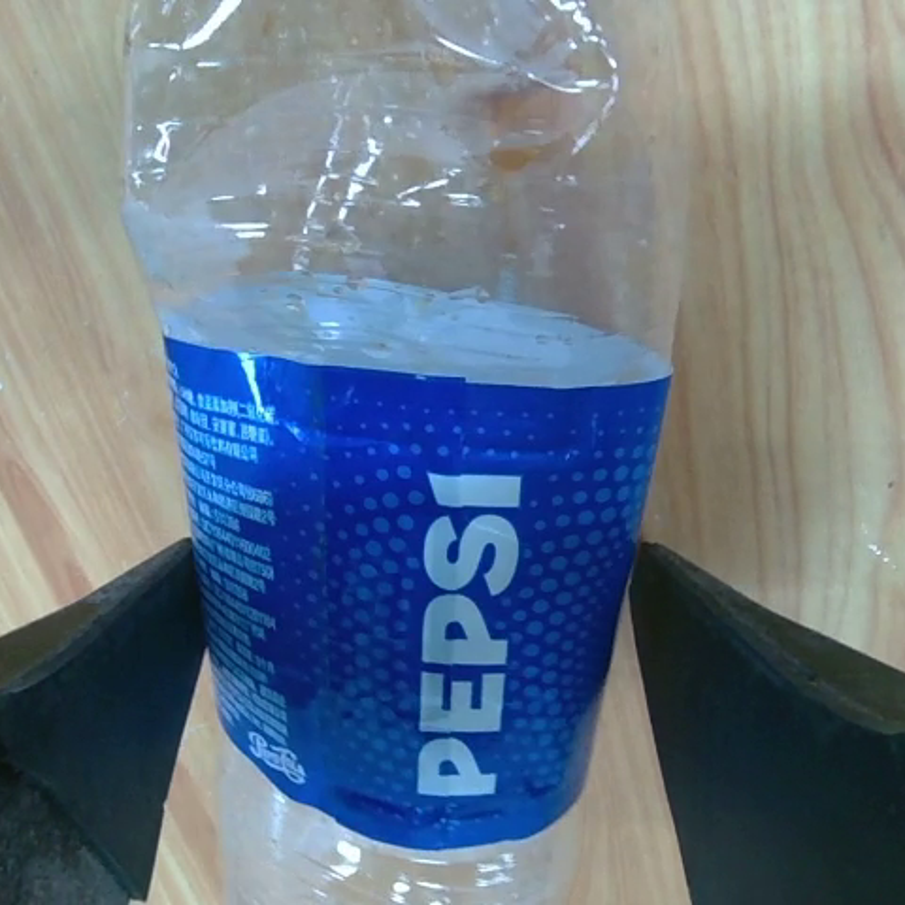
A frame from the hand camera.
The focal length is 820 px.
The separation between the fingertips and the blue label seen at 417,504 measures 5.0 cm.
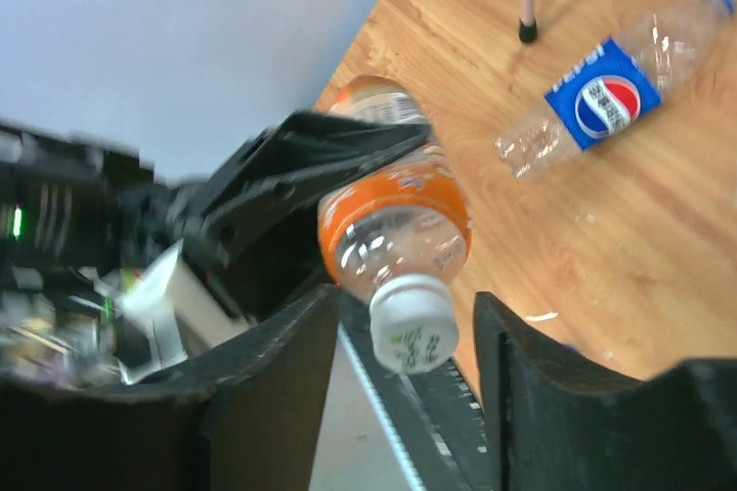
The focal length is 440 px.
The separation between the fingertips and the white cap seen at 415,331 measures 1.3 cm.
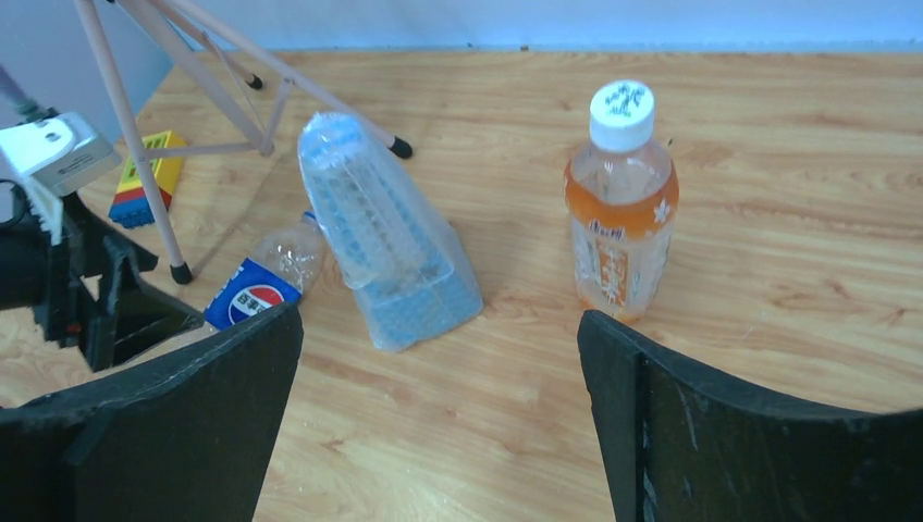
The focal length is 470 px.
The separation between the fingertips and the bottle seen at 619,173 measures 14.6 cm.
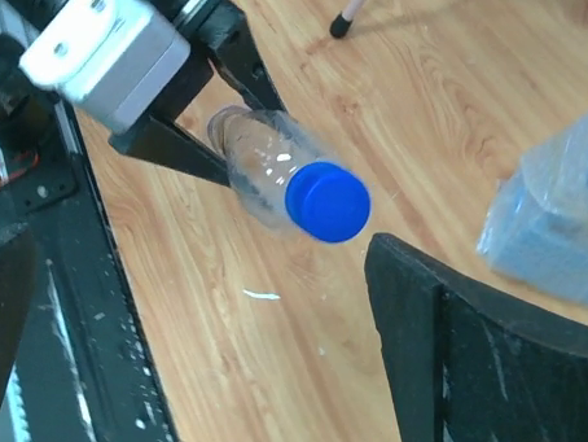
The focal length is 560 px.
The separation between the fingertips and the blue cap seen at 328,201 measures 8.1 cm.
